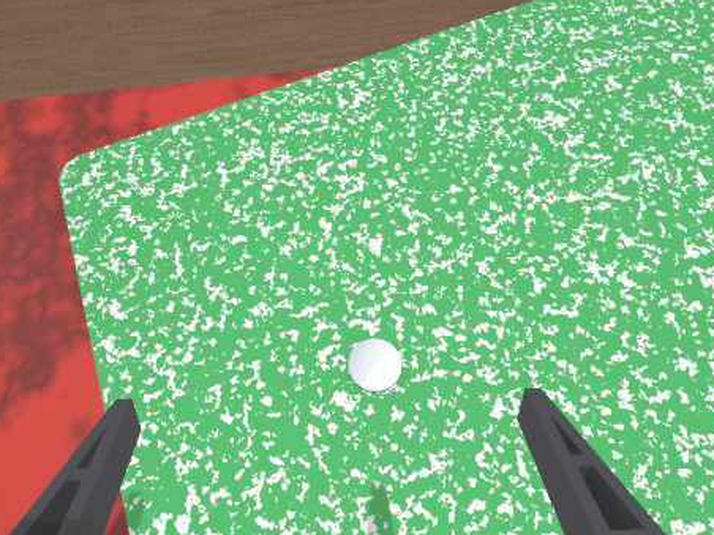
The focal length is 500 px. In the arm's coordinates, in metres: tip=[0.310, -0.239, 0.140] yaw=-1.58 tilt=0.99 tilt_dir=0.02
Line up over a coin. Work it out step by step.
Coin: pixel (375, 365)
Going straight down, the gripper lands at: (343, 448)
Error right in the picture ≈ 0.015 m
Error up in the picture ≈ 0.032 m
Picture right, in the arm's axes = (cos(yaw), sin(yaw)) = (cos(-1.58), sin(-1.58)) = (-0.009, -1.000)
Picture up, in the arm's axes = (-sin(yaw), cos(yaw)) = (1.000, -0.009)
Move = error right × picture right + error up × picture up = 0.015 × (-0.009, -1.000) + 0.032 × (1.000, -0.009) = (0.032, -0.015) m
New position = tip + move = (0.310, -0.239) + (0.032, -0.015) = (0.342, -0.254) m
Length of the move = √(0.032² + (-0.015)²) = 0.035 m
Lined up to begin with (within 0.02 m)? 0.035 ≥ 0.02, so no
